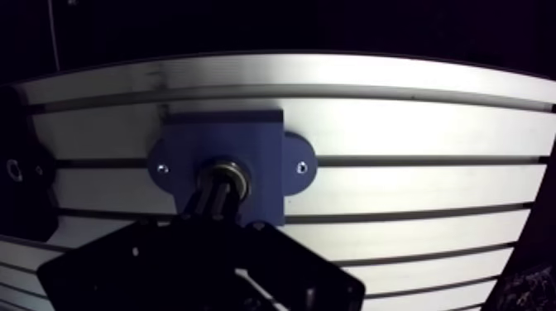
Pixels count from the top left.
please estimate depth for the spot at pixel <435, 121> Around 20.4 cm
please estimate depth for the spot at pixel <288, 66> Around 19.1 cm
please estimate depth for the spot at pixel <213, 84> Around 19.7 cm
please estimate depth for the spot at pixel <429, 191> Around 23.0 cm
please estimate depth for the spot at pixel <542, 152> Around 21.2 cm
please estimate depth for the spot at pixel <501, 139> Around 20.8 cm
